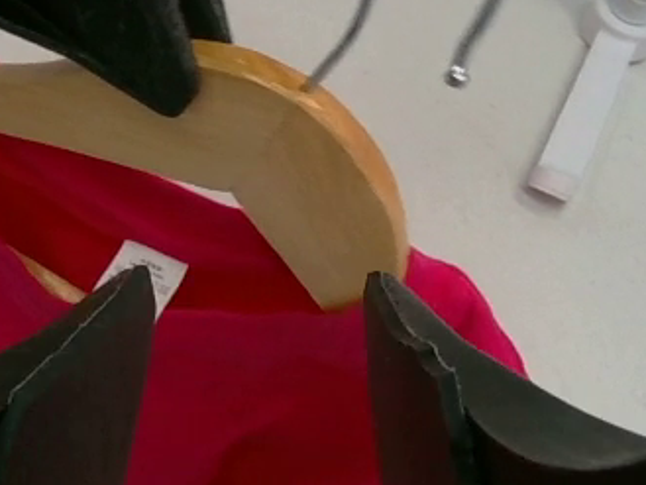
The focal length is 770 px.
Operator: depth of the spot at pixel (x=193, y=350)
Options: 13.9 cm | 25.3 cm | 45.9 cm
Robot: 25.3 cm
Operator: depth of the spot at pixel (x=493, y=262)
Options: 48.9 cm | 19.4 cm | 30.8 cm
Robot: 48.9 cm
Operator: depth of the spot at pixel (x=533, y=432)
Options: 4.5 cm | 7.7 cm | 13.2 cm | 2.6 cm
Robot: 7.7 cm
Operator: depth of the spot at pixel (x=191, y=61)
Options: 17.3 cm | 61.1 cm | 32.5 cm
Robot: 17.3 cm
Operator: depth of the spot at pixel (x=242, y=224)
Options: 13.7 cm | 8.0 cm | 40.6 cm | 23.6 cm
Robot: 23.6 cm
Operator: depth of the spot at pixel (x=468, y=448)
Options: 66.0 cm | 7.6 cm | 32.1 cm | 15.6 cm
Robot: 7.6 cm
